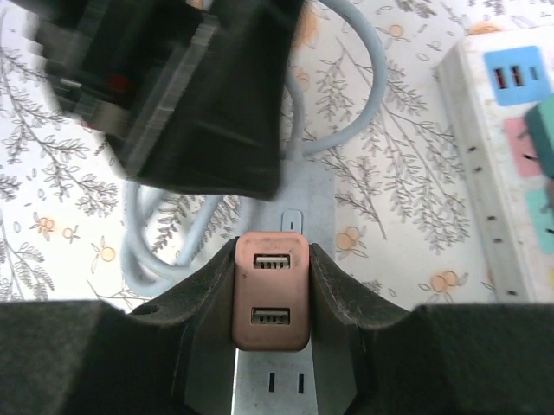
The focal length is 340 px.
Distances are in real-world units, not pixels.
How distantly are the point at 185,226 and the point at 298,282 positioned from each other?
111 millimetres

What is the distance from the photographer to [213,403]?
87 millimetres

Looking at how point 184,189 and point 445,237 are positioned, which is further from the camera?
point 445,237

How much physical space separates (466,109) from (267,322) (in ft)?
0.57

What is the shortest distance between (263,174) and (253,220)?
44 millimetres

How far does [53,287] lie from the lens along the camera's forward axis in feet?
0.65

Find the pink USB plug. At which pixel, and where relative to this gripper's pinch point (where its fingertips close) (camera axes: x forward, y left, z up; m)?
(271, 298), offset (-0.037, 0.001, -0.011)

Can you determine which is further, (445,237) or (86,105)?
(445,237)

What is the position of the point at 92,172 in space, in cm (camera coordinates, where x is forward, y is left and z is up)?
(21.0, 11.6, 2.1)

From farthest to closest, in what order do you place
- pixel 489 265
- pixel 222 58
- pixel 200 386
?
pixel 489 265
pixel 222 58
pixel 200 386

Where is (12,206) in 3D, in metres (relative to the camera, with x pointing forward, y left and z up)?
(0.205, 0.162, 0.000)

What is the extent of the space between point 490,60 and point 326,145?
0.11 m

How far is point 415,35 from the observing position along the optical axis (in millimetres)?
232

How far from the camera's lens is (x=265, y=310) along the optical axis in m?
0.11

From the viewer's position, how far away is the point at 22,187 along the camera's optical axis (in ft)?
0.68

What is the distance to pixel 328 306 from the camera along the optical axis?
0.09 metres

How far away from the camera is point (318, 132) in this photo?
0.22 m

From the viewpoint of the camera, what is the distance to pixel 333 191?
20.5cm
